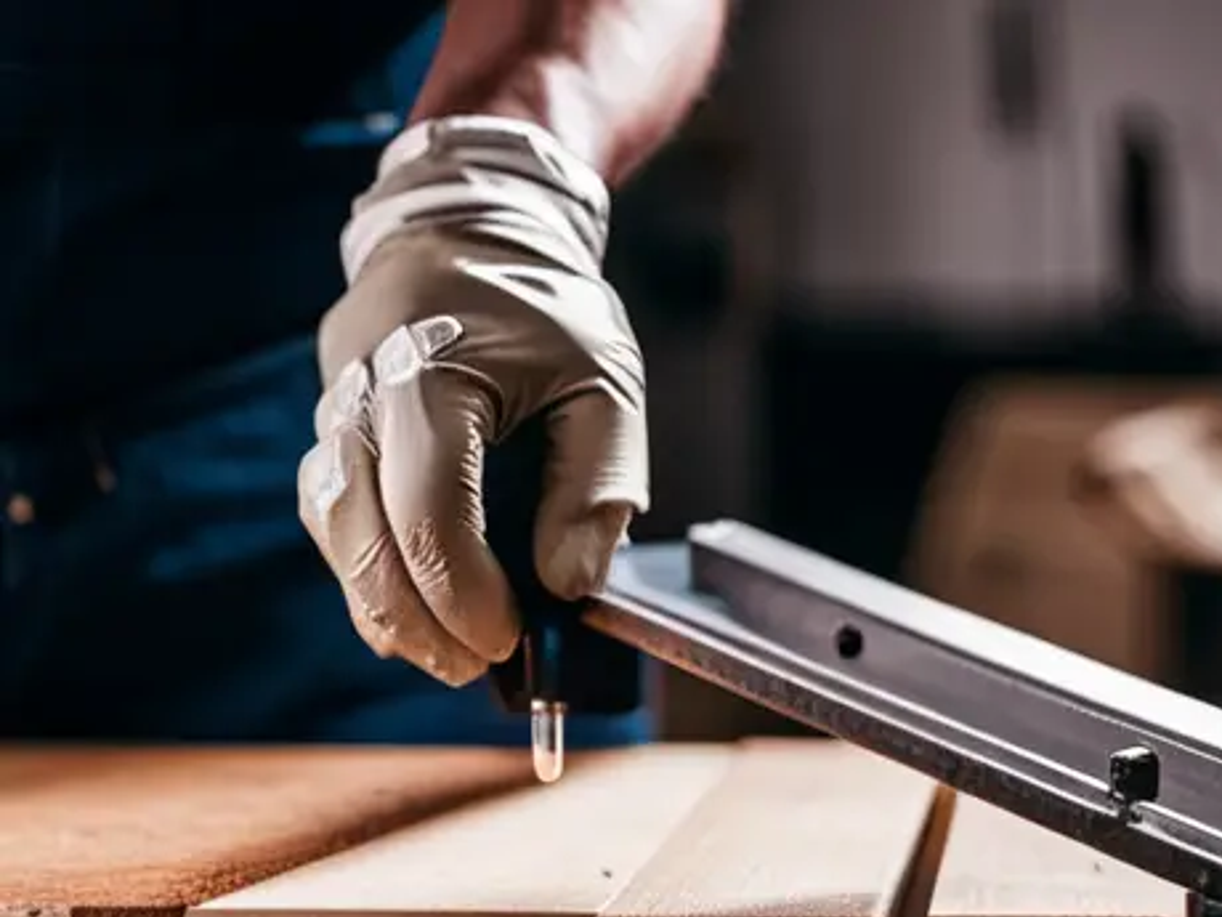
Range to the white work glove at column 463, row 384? 121.0 cm
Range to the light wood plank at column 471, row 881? 109.6 cm
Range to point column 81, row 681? 152.9 cm
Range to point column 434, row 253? 126.8 cm
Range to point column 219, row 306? 151.1 cm
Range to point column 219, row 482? 152.8 cm
